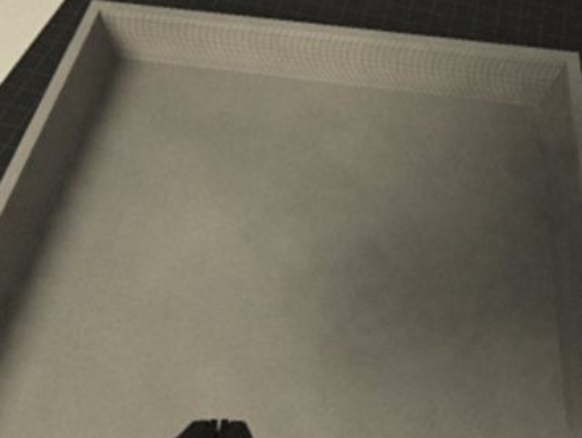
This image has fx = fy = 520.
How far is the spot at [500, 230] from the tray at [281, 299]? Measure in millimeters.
80
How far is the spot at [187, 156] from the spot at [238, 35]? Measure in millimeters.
51
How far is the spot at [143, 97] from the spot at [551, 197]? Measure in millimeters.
158
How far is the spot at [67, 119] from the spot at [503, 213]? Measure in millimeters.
159
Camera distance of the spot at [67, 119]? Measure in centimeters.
18.8
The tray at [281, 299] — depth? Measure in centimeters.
16.8
